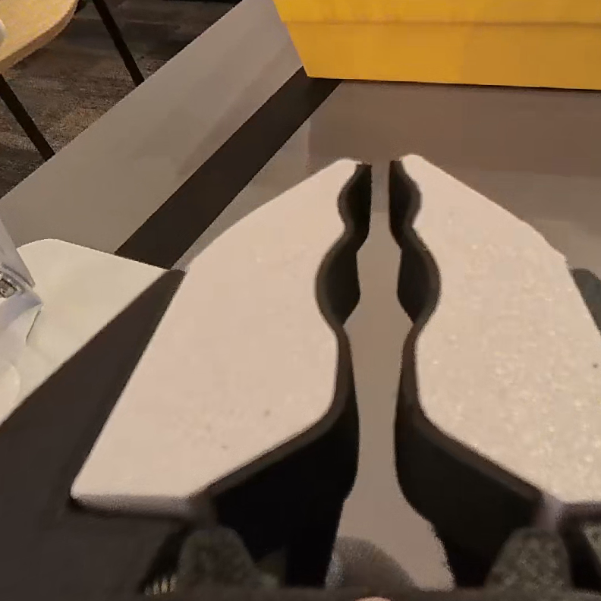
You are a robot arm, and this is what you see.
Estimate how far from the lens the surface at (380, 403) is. roughly 281 millimetres
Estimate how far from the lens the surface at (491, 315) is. roughly 84 millimetres
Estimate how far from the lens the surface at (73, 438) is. roughly 76 millimetres
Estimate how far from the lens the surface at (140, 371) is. roughly 83 millimetres
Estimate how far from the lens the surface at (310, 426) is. roughly 74 millimetres
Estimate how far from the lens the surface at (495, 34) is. roughly 361 millimetres
